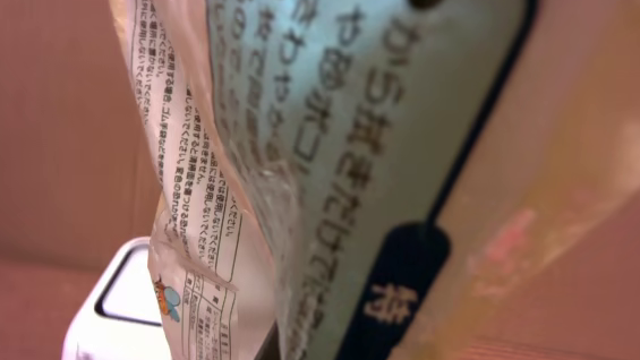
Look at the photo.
So how far away from us is the spot at <28, 271> in this picture, in m? Format: JSON
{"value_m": 0.446}
distance the spot at <28, 271> and the scanner seen at <117, 322>
Use m. Format: JSON
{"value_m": 0.231}
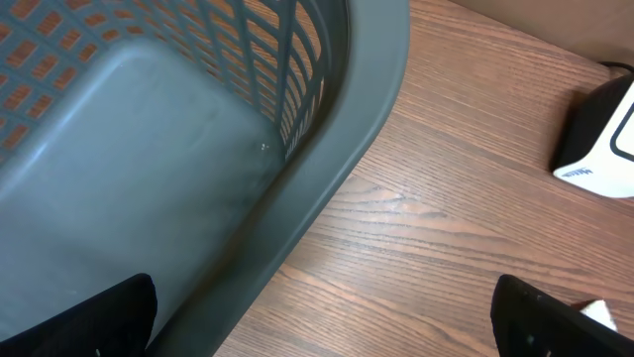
So how far away from us is the grey basket seen at <337, 139> in this picture, in m? Format: JSON
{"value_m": 0.084}
distance the grey basket seen at <337, 139> and the spot at <373, 86>
Use m. Format: JSON
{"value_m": 0.017}
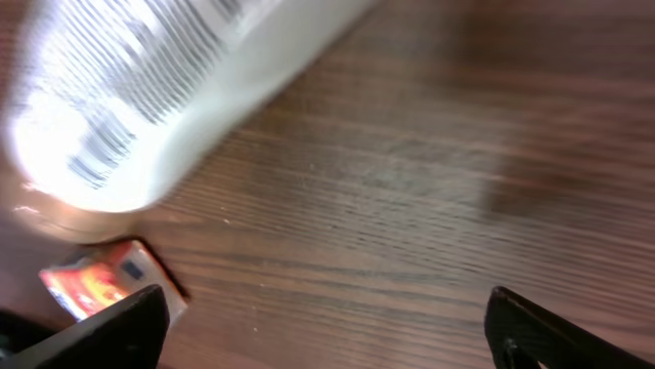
So how far away from us is the orange box seen at <97, 282> in this picture, in m? Format: JSON
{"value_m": 0.173}
distance the spot at <417, 144> and the spot at <449, 55>
Use m. Format: JSON
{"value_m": 0.027}
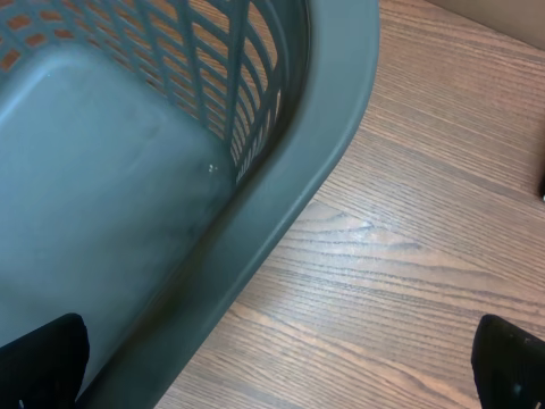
So how far away from us is the spot at <310, 108> in this picture, in m? Format: JSON
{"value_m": 0.084}
distance the spot at <292, 292> and the spot at <494, 351>
Use m. Format: JSON
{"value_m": 0.304}
